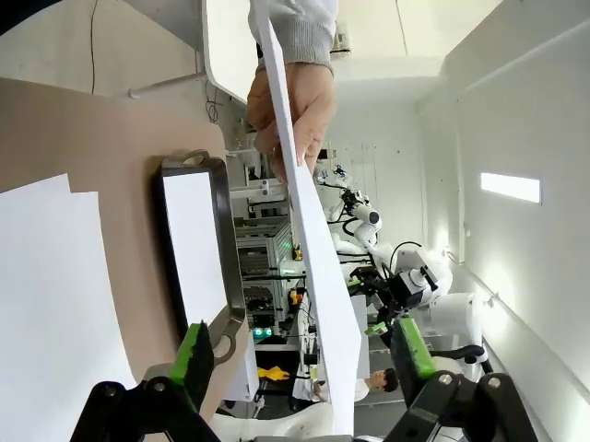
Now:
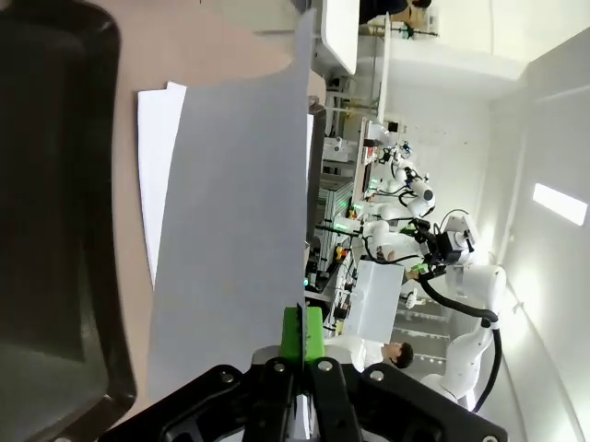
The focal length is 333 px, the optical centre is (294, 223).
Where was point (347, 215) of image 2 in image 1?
[293, 257]
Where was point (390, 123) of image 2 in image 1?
[319, 151]
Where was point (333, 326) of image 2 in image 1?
[307, 374]
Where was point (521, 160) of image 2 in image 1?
[459, 154]
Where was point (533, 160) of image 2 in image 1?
[471, 151]
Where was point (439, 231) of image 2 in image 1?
[390, 273]
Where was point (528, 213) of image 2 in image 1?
[480, 203]
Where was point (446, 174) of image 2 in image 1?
[386, 187]
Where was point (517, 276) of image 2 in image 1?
[485, 270]
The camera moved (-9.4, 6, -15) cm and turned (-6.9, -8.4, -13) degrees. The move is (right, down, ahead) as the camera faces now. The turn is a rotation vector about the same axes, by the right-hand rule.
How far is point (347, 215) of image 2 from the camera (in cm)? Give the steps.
Match in image 1: (293, 257)
Lens distortion: small
Without the rotation = (293, 257) rotated by (6.9, 8.4, 13) degrees = (339, 222)
Disparity in x = 339 - 347 = -8 px, too small to triangulate
Depth by eye: about 288.7 cm
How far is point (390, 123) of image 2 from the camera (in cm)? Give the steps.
Match in image 1: (319, 151)
Lens distortion: too large to triangulate
Depth by eye: about 452.4 cm
